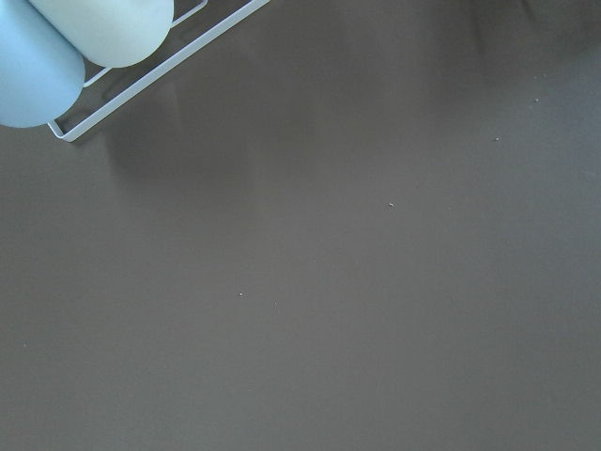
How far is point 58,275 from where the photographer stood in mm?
380

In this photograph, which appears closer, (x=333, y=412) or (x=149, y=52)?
(x=149, y=52)

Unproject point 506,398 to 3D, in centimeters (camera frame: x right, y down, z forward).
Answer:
(16.9, 14.1, 35.8)

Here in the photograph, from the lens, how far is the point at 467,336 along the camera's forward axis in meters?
0.360

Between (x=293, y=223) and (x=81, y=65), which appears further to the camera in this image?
(x=293, y=223)

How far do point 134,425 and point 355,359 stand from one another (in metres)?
0.198

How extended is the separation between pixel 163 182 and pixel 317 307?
0.558ft

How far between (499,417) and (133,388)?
30.8cm

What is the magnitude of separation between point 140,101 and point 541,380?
0.411 meters

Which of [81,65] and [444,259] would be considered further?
[444,259]

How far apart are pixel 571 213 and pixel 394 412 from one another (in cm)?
21.9

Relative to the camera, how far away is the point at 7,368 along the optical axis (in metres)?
0.381

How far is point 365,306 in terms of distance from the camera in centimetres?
36.5

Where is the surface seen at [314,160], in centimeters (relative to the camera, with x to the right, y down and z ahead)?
(1.2, -5.7, 37.0)

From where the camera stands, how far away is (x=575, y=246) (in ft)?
1.173

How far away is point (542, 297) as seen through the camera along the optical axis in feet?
1.173

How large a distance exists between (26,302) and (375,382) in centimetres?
30.9

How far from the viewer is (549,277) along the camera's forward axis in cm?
35.8

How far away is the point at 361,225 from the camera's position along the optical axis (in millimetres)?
367

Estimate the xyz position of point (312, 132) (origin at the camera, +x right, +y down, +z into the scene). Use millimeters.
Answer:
(10, -81, 371)

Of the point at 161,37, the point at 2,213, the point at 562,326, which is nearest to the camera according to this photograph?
the point at 161,37

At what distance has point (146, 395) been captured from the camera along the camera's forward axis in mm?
374

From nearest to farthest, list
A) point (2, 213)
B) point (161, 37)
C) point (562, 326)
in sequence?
point (161, 37) < point (562, 326) < point (2, 213)
